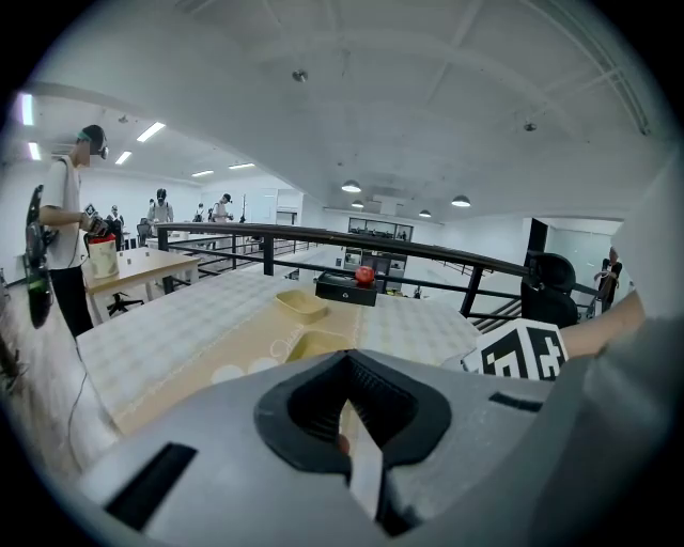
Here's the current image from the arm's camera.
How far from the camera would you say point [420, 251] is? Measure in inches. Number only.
34.9
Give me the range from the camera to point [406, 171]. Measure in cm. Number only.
440.5
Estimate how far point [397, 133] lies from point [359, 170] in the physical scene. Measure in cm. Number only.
196.6
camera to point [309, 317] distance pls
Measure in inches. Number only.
17.8
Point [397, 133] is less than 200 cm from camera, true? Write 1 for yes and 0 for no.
0
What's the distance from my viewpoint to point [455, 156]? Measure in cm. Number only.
308.8
